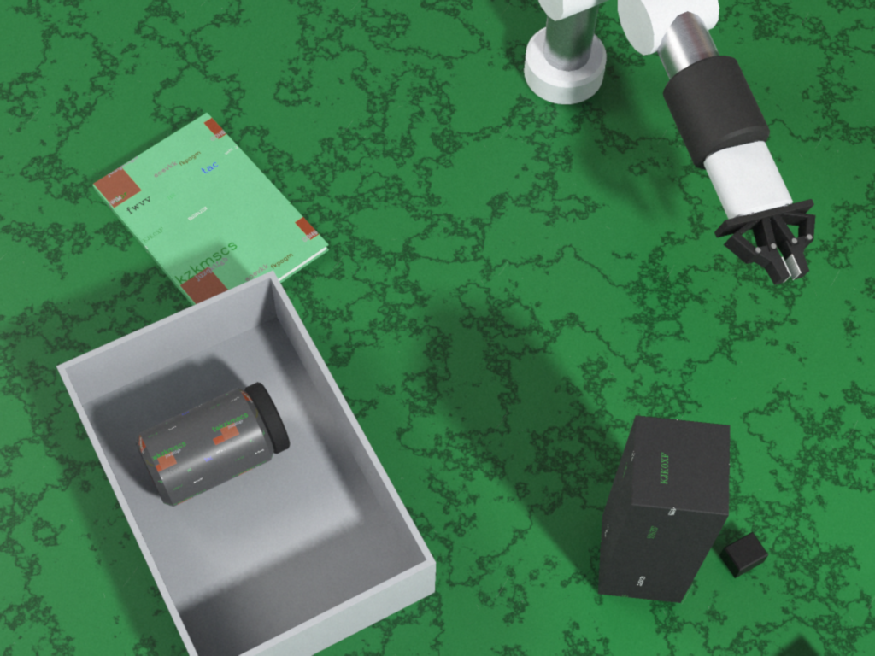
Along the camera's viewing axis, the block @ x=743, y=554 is 1.2 meters out.
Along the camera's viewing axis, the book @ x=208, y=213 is 1.4 meters out.
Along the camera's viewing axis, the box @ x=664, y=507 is 1.0 meters out.
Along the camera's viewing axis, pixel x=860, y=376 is 1.3 meters out.
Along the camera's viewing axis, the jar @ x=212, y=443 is 1.2 meters out.
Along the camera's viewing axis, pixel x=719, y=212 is 1.4 meters out.
